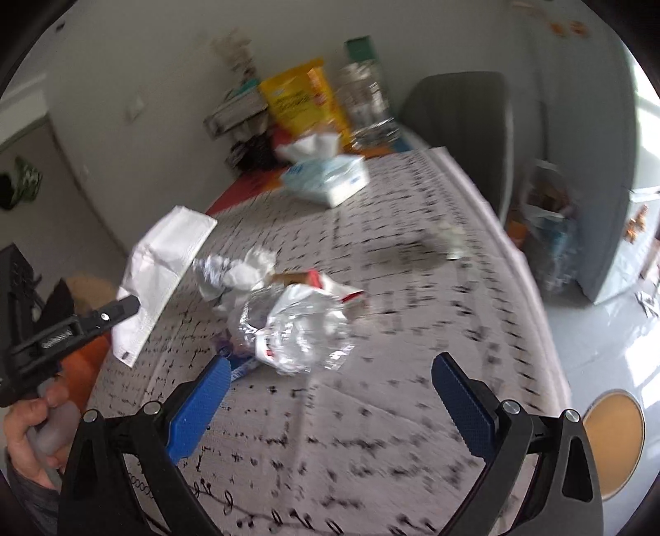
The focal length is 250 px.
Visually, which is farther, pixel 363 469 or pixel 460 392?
pixel 363 469

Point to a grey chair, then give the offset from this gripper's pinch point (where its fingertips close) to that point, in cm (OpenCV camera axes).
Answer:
(465, 119), offset (43.4, -56.1, 46.9)

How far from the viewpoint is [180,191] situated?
1.074 metres

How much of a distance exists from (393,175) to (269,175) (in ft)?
1.471

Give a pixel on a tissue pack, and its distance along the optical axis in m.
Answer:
[330, 177], 0.362 m

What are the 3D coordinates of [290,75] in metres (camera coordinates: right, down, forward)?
(-0.108, -0.564, 0.511)

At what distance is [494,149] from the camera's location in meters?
0.510

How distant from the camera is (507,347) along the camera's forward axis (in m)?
0.148

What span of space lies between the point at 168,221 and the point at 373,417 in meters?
0.245

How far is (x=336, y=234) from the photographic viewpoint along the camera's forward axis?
12.88 inches

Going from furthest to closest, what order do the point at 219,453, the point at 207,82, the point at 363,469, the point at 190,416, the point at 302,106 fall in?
the point at 207,82
the point at 302,106
the point at 219,453
the point at 363,469
the point at 190,416

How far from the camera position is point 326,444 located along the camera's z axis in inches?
5.89

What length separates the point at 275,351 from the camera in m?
0.170

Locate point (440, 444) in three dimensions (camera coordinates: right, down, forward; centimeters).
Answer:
(6.9, 10.1, 12.4)

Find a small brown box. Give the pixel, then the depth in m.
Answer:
(288,277), 0.242 m

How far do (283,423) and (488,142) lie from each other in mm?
780

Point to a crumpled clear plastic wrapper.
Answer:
[301, 326]

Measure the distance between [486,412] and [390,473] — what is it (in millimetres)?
97

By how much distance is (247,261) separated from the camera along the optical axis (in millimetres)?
253

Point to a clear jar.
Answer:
[362, 103]

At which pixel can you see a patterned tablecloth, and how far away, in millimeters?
[371,433], 146 millimeters

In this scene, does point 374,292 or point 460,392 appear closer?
point 460,392

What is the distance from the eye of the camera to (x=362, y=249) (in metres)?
0.287
